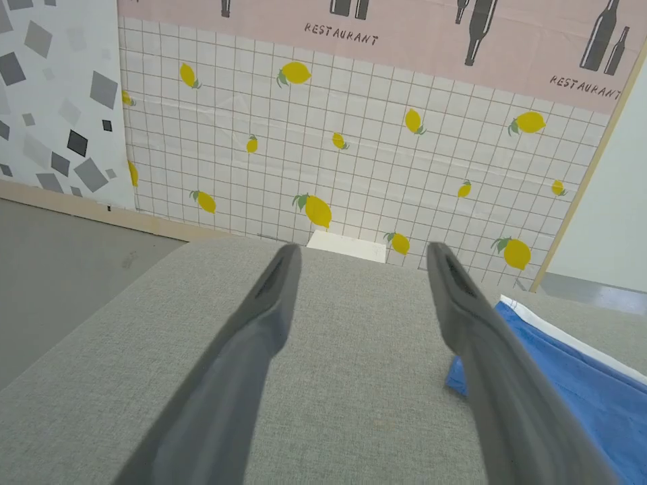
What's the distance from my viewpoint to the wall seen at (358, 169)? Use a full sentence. The camera depth at the wall seen at (358, 169) is 878 millimetres.
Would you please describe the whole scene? Two grey gripper fingers reach over a surface covered in grey textured fabric, with a blue and white cloth-like item lying on the right. Behind it is a backdrop with a grid and yellow lemons, topped by a pink band showing dark bottles and the word RESTAURANT. To the left is a white panel patterned with grey and black squares.
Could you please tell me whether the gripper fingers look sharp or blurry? Somewhat blurry
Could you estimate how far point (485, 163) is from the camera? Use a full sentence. Along the camera's viewing axis, point (485, 163) is 807 millimetres out.
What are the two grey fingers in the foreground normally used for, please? Gripping and picking up objects
